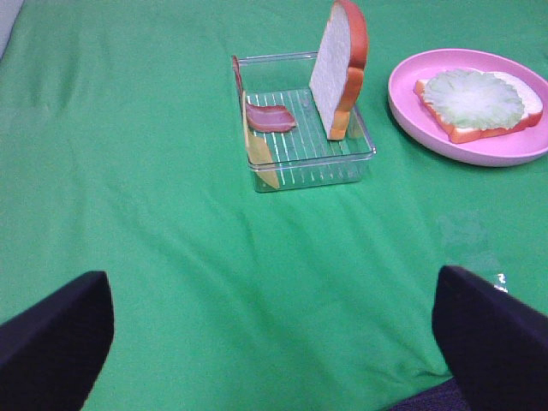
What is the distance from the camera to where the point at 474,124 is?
0.495 meters

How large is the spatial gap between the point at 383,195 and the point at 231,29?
38.6cm

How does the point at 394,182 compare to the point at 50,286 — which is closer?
the point at 50,286

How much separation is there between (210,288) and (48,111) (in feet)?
1.102

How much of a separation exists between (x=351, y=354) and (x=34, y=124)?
45.7 cm

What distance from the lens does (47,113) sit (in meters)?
0.543

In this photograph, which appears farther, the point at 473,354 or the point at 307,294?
the point at 307,294

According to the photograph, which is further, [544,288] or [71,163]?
[71,163]

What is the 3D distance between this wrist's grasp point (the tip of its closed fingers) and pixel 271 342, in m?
0.258

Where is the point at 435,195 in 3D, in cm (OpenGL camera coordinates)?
(17.7, -1.0, -46.2)

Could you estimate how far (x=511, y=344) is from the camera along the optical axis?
0.286ft

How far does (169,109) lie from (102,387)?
13.29 inches

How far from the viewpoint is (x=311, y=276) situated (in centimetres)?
39.9

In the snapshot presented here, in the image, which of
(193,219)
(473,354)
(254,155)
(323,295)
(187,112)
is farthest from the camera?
(187,112)

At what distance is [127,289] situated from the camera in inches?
15.33

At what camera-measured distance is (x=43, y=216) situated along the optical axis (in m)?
0.441

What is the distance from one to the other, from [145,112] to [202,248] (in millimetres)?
224

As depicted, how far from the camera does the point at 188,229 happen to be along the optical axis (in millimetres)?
431

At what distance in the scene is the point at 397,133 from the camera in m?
0.526

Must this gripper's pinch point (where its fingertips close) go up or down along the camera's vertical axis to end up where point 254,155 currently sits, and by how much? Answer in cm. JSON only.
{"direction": "up", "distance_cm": 6.7}

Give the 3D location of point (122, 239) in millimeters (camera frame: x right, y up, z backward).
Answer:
(-150, -53, -424)

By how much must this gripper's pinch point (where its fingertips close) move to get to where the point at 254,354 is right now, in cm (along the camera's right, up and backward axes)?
(-1.5, -10.8, -23.2)

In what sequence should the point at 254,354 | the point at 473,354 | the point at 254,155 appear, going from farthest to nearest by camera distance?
the point at 254,155
the point at 254,354
the point at 473,354

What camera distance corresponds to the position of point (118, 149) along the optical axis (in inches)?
19.87

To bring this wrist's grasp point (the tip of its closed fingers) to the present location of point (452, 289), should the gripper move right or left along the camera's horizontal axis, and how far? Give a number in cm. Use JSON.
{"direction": "right", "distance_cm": 4.7}

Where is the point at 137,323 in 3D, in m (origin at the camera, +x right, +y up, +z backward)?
(-0.117, -0.119, -0.369)

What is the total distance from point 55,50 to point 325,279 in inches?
20.80
